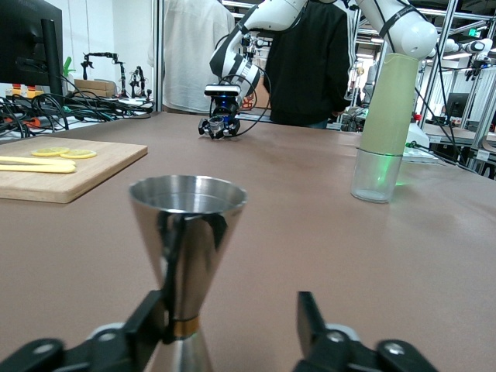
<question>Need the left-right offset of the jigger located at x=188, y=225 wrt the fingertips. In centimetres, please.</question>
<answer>1.1 to the left</answer>
